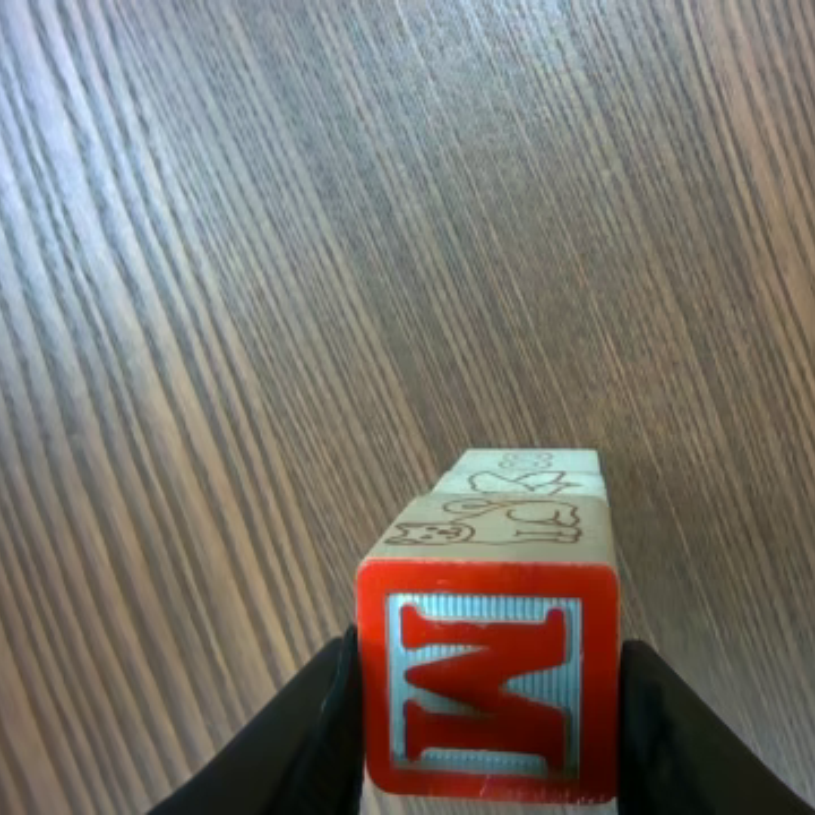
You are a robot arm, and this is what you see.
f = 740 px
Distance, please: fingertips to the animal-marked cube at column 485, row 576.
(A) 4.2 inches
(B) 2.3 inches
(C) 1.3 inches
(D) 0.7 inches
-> D
